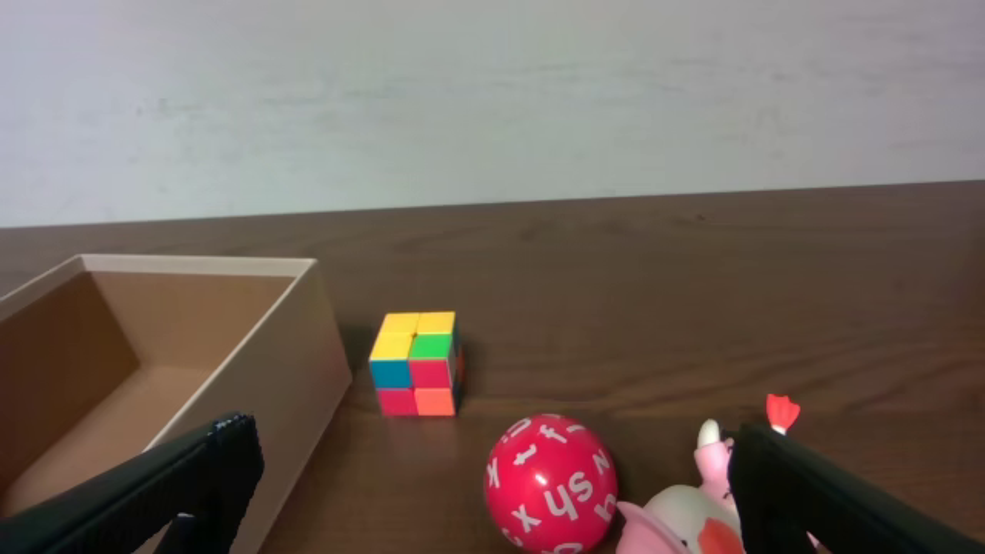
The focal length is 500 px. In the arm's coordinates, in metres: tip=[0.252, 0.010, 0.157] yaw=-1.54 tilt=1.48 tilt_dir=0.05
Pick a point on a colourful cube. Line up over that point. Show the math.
Colourful cube: pixel (416, 359)
Going straight down, the gripper lands: below the image
Offset right in the image: about -0.060 m
Offset up in the image: about 0.173 m
Image right, in the arm's axes = (cos(yaw), sin(yaw)) = (cos(-1.54), sin(-1.54)) = (0.031, -1.000)
Image up, in the arm's axes = (-sin(yaw), cos(yaw)) = (1.000, 0.031)
Move = offset right * image right + offset up * image up = -0.060 * (0.031, -1.000) + 0.173 * (1.000, 0.031) = (0.171, 0.065) m
New position = tip + move = (0.252, 0.010) + (0.171, 0.065) = (0.423, 0.075) m
Distance to move = sqrt(0.171^2 + 0.065^2) = 0.183 m
Lined up before moving (within 0.02 m)? 0.183 >= 0.02, so no
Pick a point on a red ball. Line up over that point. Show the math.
Red ball: pixel (551, 490)
Going straight down, the gripper lands: below the image
Offset right in the image: about 0.013 m
Offset up in the image: about 0.075 m
Image right, in the arm's axes = (cos(yaw), sin(yaw)) = (cos(-1.54), sin(-1.54)) = (0.031, -1.000)
Image up, in the arm's axes = (-sin(yaw), cos(yaw)) = (1.000, 0.031)
Move = offset right * image right + offset up * image up = 0.013 * (0.031, -1.000) + 0.075 * (1.000, 0.031) = (0.075, -0.011) m
New position = tip + move = (0.252, 0.010) + (0.075, -0.011) = (0.327, -0.001) m
Distance to move = sqrt(0.075^2 + (-0.011)^2) = 0.076 m
Lined up before moving (within 0.02 m)? 0.076 >= 0.02, so no
